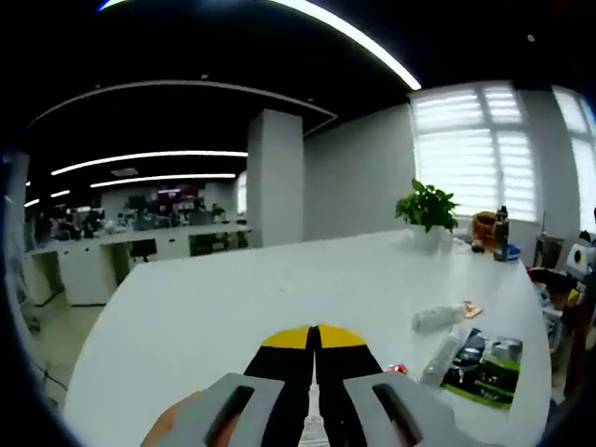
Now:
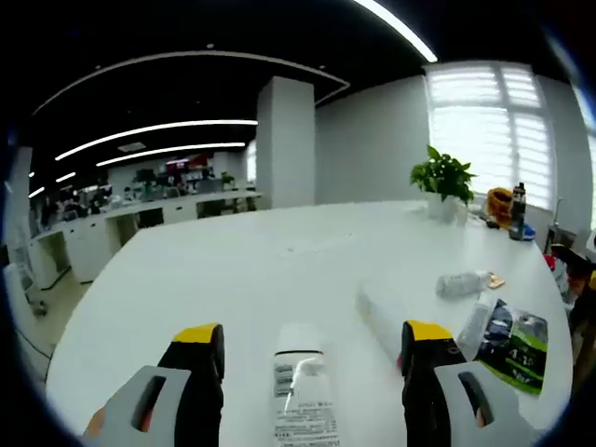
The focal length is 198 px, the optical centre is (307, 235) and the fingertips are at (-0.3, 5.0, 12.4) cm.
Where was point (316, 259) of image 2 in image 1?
[306, 300]
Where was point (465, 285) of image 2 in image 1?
[439, 319]
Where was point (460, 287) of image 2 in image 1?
[434, 321]
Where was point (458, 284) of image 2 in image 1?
[432, 319]
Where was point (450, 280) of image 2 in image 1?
[424, 316]
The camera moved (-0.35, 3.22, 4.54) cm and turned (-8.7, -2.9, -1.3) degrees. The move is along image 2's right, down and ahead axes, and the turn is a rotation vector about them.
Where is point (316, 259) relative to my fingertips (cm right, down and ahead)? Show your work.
Match in image 1: (306, 300)
Lens distortion: too large to triangulate
Depth by eye ≈ 39.0 cm
Right of the camera = (x - centre x) · depth / focal length = (316 - 307) · 39.0 / 198 = 1.8 cm
Down from the camera = (y - centre y) · depth / focal length = (259 - 235) · 39.0 / 198 = 4.7 cm
Offset = (right, down, depth) - fingertips = (1.8, 4.7, 39.0) - (-0.3, 5.0, 12.4) = (2.1, -0.3, 26.6) cm
Between the fingers? no
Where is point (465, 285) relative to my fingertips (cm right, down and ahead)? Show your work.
Match in image 1: (439, 319)
Lens distortion: too large to triangulate
Depth by eye ≈ 22.2 cm
Right of the camera ≈ 23.8 cm
Down from the camera ≈ 7.5 cm
Offset = (right, down, depth) - fingertips = (23.8, 7.5, 22.2) - (-0.3, 5.0, 12.4) = (24.1, 2.5, 9.8) cm
Between the fingers? no
